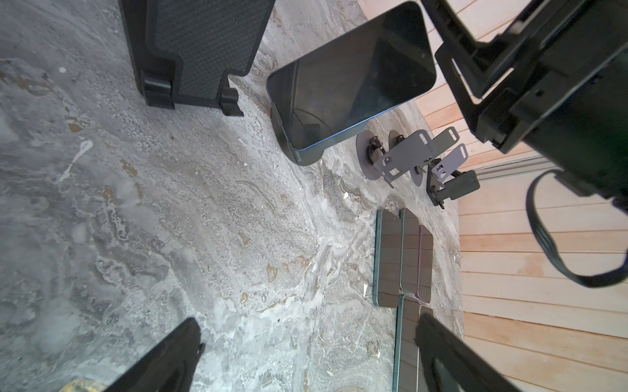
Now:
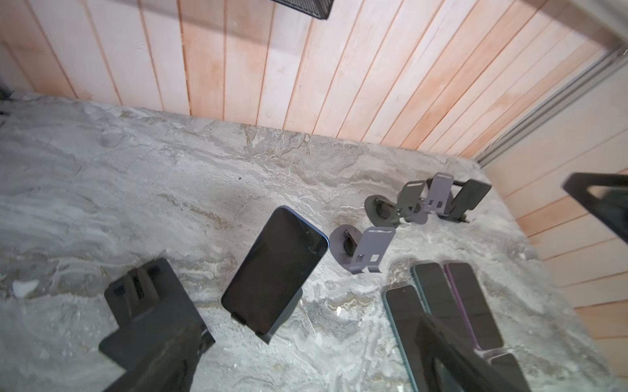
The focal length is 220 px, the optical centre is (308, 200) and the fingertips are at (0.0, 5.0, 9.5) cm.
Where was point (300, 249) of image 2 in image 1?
[401, 70]
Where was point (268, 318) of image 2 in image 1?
[308, 136]
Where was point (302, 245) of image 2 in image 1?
[408, 66]
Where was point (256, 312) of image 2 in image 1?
[308, 115]
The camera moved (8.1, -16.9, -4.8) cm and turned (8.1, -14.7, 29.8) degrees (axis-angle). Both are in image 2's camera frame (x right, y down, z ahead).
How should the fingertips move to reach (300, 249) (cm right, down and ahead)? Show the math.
In image 1: (401, 70)
Lens distortion: small
Corrected for the turn = (401, 70) rotated by (-8.1, 14.7, -29.8) degrees = (386, 54)
Parallax in y = 54 − 249 = -195 px
Pixels from centre = 54 − 200 = -146 px
Depth = (focal length × move down − pixels from centre × move ahead) / parallax = (220 × (-16.9) − (-146) × (-4.8)) / (-195) = (-3718 − 700.8) / (-195) = -4418.8 / (-195) = 22.7 cm
Right of the camera ≈ -0.9 cm
Down from the camera ≈ 4.7 cm
Offset = (right, down, depth) − fingertips = (-0.9, 4.7, 22.7) − (0.0, 5.0, 9.5) = (-0.9, -0.3, 13.2) cm
Between the fingers? no
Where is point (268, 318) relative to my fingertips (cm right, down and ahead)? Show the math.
In image 1: (308, 136)
Lens distortion: small
Corrected for the turn = (308, 136) rotated by (-8.1, 14.7, -29.8) degrees = (338, 161)
Parallax in y = 161 − 318 = -157 px
Pixels from centre = 161 − 200 = -39 px
Depth = (focal length × move down − pixels from centre × move ahead) / parallax = (220 × (-16.9) − (-39) × (-4.8)) / (-157) = (-3718 − 187.2) / (-157) = -3905.2 / (-157) = 24.9 cm
Right of the camera ≈ -4.5 cm
Down from the camera ≈ 12.5 cm
Offset = (right, down, depth) − fingertips = (-4.5, 12.5, 24.9) − (0.0, 5.0, 9.5) = (-4.5, 7.5, 15.4) cm
Between the fingers? no
